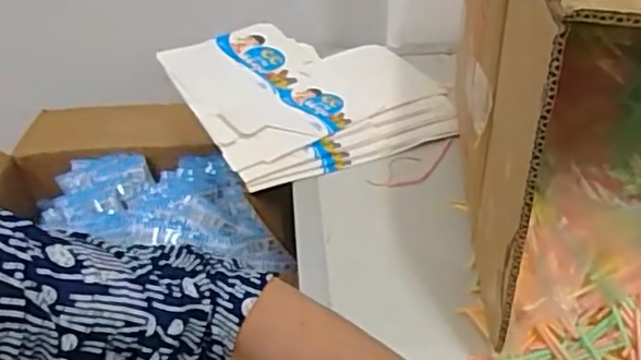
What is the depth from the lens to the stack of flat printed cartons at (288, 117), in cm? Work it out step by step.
Opposite edges: (214, 144), (443, 85)
True span across the line of sight ≈ 27.2 cm
Span in the image = √((443 − 214)² + (144 − 85)²) = 236 px
Focal length ≈ 670 px
Distance from the camera = focal length × true span ÷ span in the image = 670 × 27.2 ÷ 236 = 77.2 cm
